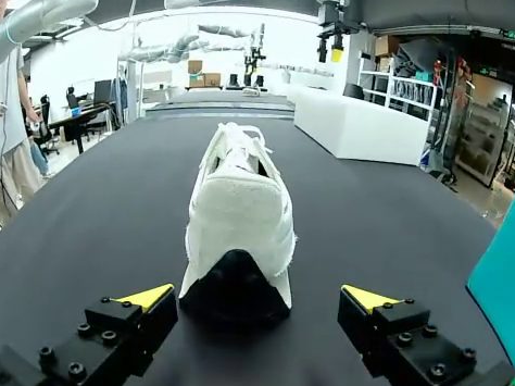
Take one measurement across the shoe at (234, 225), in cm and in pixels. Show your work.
True size ~ 6.7 cm
Endpoints: (188, 221), (294, 232)
Size in pixels = sqrt((294 - 188)**2 + (232 - 221)**2) = 107 px
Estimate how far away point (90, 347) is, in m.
0.050
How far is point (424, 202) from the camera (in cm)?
36.8
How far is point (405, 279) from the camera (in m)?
0.204
